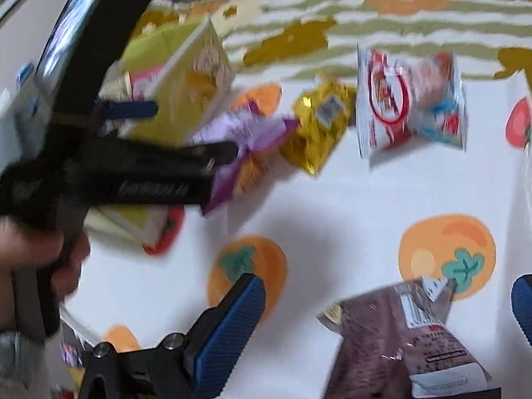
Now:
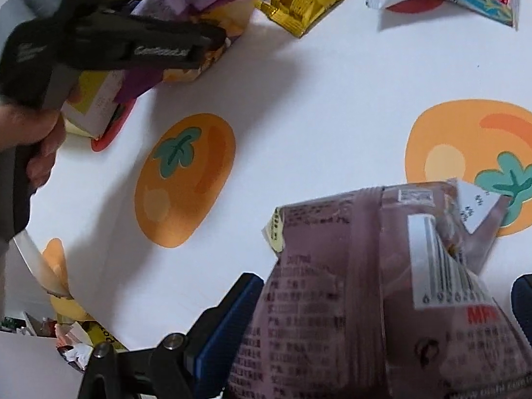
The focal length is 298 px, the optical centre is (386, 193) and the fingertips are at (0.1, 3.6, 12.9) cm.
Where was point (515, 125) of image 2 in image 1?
[465, 229]
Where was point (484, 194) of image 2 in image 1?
[438, 281]
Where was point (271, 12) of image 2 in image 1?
[290, 157]
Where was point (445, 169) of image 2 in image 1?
[422, 265]
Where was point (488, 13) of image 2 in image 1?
[444, 142]
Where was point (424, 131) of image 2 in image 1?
[408, 242]
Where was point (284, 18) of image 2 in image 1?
[301, 163]
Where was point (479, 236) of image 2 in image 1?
[439, 301]
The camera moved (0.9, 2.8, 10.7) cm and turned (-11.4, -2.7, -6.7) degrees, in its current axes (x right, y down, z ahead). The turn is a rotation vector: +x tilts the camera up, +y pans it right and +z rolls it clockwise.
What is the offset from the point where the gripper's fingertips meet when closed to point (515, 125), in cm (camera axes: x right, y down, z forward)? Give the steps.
Same point in image 1: (465, 229)
Lens distortion: too large to triangulate
Depth: about 15.7 cm
Right of the camera: about 7.5 cm
Down from the camera: about -3.9 cm
Offset = (right, down, depth) - fingertips = (7.5, -3.9, 15.7) - (0.1, 3.6, 12.9) = (7.4, -7.5, 2.8) cm
Between the fingers? no
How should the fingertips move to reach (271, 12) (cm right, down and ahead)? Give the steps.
Same point in image 1: (290, 157)
Lens distortion: too large to triangulate
Depth: about 18.8 cm
Right of the camera: about -8.9 cm
Down from the camera: about -14.1 cm
Offset = (right, down, depth) - fingertips = (-8.9, -14.1, 18.8) - (0.1, 3.6, 12.9) = (-9.0, -17.7, 5.9) cm
Between the fingers? no
